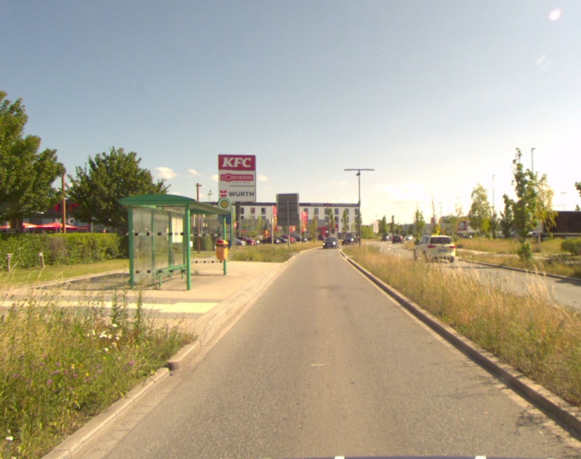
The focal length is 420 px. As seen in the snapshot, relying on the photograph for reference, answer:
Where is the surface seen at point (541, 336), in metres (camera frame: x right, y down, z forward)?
(2.97, 1.27, 4.54)

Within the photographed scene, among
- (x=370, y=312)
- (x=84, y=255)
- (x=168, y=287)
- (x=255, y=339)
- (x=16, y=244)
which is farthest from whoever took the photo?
(x=84, y=255)

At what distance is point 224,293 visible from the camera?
11814mm

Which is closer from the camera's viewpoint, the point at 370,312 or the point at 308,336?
the point at 308,336

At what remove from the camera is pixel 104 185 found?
25.3 metres

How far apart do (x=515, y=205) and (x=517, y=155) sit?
259 cm

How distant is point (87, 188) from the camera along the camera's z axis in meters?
24.4

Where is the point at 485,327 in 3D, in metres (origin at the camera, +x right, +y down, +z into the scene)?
(3.23, 1.62, 6.47)

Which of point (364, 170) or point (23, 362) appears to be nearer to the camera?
point (23, 362)

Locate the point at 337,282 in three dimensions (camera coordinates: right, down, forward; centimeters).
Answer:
(183, 199, 1538)

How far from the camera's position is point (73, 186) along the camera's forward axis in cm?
2444

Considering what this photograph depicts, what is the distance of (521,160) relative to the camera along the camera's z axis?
20.5 metres

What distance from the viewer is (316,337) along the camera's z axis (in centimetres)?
718

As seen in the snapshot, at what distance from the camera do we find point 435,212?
124ft

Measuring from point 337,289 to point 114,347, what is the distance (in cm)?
918

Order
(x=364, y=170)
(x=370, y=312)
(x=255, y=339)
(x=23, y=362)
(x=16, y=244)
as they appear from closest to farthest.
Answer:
(x=23, y=362), (x=255, y=339), (x=370, y=312), (x=16, y=244), (x=364, y=170)

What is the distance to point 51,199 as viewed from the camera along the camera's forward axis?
1716cm

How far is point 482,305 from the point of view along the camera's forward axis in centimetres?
758

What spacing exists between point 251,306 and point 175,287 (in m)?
3.23

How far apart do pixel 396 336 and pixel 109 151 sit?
23856mm

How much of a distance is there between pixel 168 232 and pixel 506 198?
1669 cm

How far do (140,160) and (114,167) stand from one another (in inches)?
76.2

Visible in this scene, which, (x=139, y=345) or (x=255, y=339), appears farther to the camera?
(x=255, y=339)
